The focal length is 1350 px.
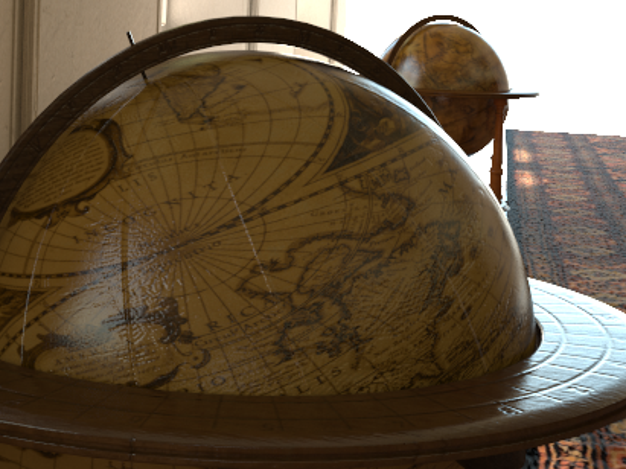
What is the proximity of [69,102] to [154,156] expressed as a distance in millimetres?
175

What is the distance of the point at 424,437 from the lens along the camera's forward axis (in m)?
1.56

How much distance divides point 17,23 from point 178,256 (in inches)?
280

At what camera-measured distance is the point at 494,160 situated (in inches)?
327

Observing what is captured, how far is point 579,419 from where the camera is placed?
1.68 m

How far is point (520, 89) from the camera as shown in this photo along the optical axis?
8.68 meters

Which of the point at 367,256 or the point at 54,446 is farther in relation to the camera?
the point at 367,256

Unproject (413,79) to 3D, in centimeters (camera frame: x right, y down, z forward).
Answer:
(62, -95, 828)

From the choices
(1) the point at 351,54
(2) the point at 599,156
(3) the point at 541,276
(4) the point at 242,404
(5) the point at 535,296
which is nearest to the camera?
(4) the point at 242,404

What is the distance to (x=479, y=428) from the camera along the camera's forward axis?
1.60 metres

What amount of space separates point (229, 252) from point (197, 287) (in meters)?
0.06

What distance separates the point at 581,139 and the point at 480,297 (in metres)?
14.4

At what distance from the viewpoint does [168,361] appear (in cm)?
169

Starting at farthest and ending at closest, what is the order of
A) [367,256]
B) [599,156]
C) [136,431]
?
[599,156], [367,256], [136,431]

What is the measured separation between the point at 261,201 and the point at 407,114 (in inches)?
13.2

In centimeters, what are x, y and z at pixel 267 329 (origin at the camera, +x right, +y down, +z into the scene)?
(-6, 12, 169)

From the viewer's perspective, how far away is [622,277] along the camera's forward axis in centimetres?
759

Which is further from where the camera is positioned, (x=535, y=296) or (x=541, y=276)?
(x=541, y=276)

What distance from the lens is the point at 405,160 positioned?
186 cm

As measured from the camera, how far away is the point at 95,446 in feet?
5.00

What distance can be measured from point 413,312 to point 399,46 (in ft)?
22.3

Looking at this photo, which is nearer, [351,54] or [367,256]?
[367,256]

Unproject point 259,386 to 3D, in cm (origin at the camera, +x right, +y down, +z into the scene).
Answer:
(-7, 19, 169)
